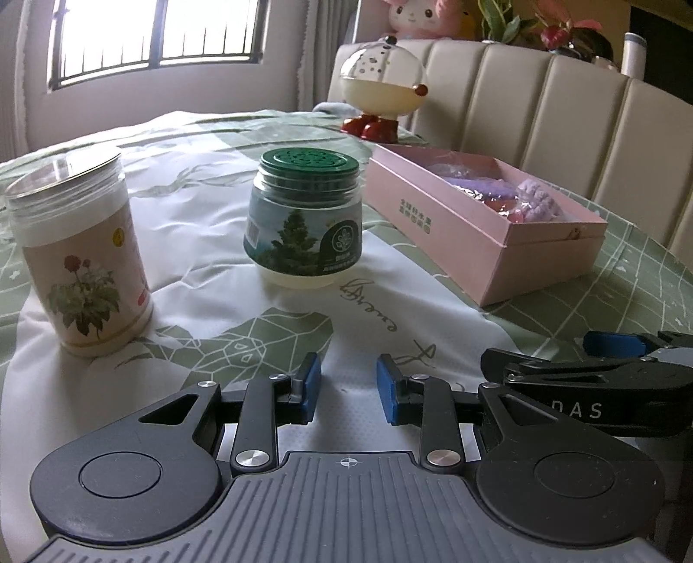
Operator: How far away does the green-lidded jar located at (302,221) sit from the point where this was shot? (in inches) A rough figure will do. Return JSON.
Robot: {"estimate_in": 7}
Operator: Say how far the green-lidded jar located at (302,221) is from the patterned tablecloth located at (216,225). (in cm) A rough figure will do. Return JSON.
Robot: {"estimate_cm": 12}
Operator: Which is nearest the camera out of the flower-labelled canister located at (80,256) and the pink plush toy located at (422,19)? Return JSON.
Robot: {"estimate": "flower-labelled canister"}
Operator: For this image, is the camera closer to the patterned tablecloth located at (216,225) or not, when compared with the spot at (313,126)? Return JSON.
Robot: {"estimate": true}
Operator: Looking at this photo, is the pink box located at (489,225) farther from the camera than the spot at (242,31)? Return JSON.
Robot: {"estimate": false}
